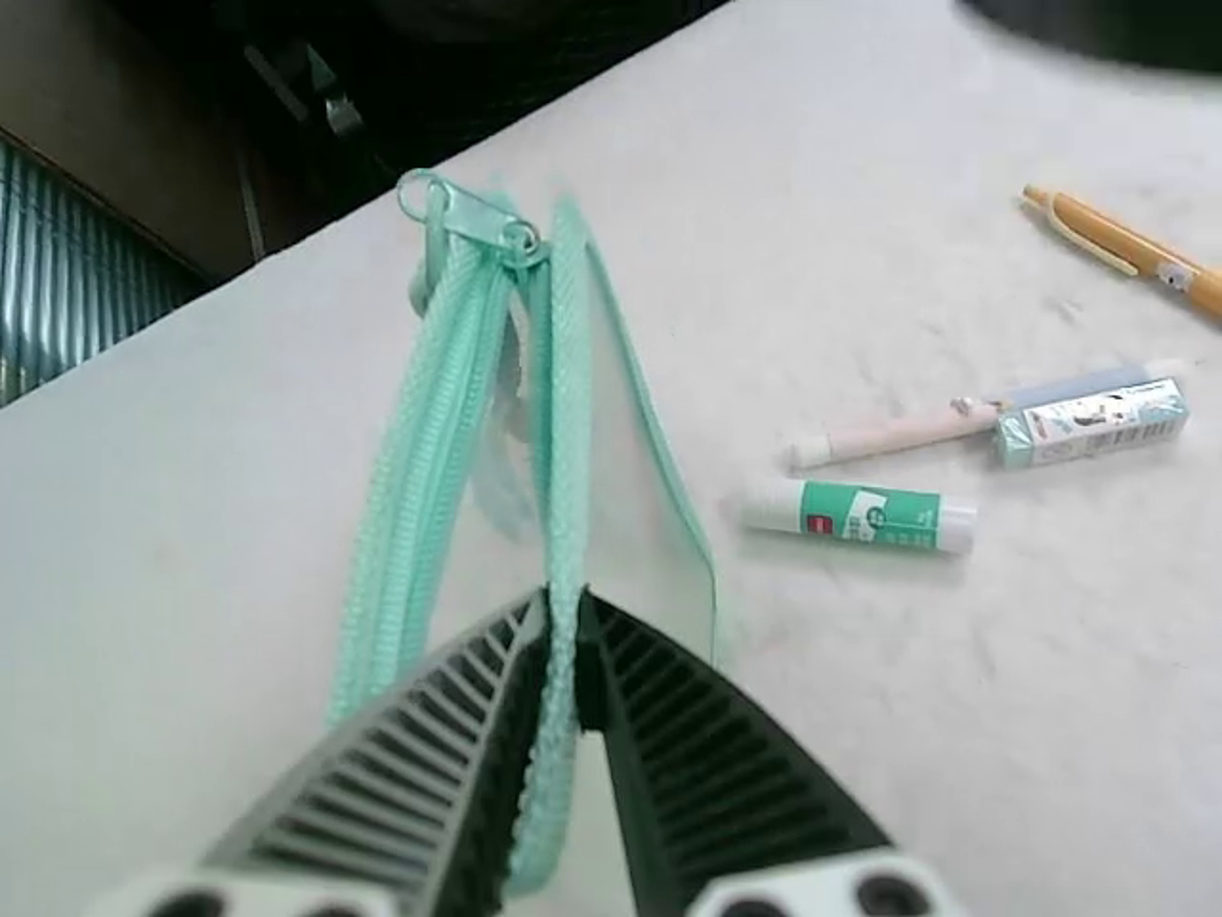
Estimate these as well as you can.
Q1. Tell me the distance from the viewpoint to the orange pen. Tell me briefly.
A1. Looks like 32.0 cm.

Q2. What's the span of the green-and-white glue stick along its longest direction? Tell me briefly.
A2. close to 7.6 cm

Q3. the green-and-white glue stick, width
Tell me briefly.
A3. roughly 2.0 cm

Q4. So how far is the green-and-white glue stick at [919, 520] from the orange pen at [1114, 243]? Tell me briefly.
A4. It's about 13.3 cm.

